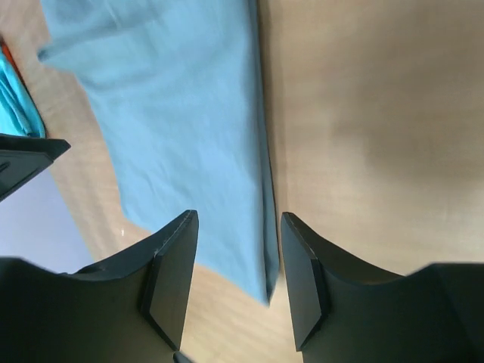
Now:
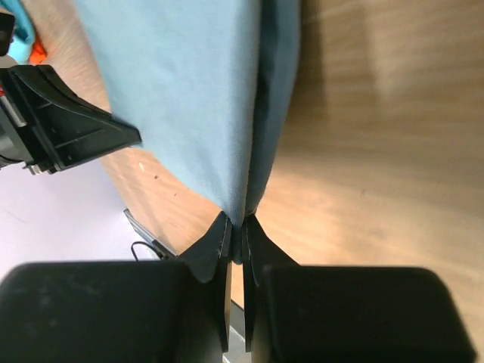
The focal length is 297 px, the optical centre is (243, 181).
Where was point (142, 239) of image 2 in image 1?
hidden
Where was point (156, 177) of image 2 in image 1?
hidden
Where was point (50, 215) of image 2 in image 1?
hidden
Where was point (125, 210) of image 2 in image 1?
hidden
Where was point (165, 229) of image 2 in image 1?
hidden
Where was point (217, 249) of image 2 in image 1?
on the gripper
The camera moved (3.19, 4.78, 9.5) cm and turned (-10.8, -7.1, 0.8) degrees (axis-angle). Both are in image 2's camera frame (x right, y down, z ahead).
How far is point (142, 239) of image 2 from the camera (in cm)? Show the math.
Same point in image 1: hidden, so can't triangulate
Depth by eye ≈ 90.7 cm
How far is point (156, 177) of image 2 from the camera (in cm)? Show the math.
Same point in image 1: hidden, so can't triangulate
Depth by eye ≈ 41.3 cm
